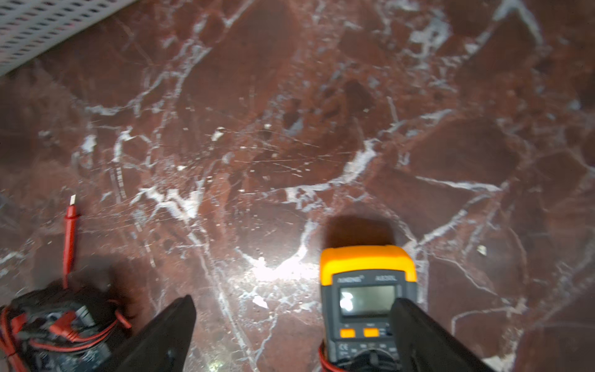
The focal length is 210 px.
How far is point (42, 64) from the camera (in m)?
0.23
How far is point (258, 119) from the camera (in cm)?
19.0
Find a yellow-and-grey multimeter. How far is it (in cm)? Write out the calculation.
Location: (368, 275)
Edges: (322, 306), (416, 299)
Size in pixels = √((416 − 322)² + (306 − 299)²) = 94 px
Real size ≈ 6.8 cm
Distance from the camera = focal length × real size ÷ size in pixels = 210 × 6.8 ÷ 94 = 15.2 cm
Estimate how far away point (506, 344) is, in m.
0.17
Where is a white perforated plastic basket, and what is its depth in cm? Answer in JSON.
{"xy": [50, 25], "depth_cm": 18.5}
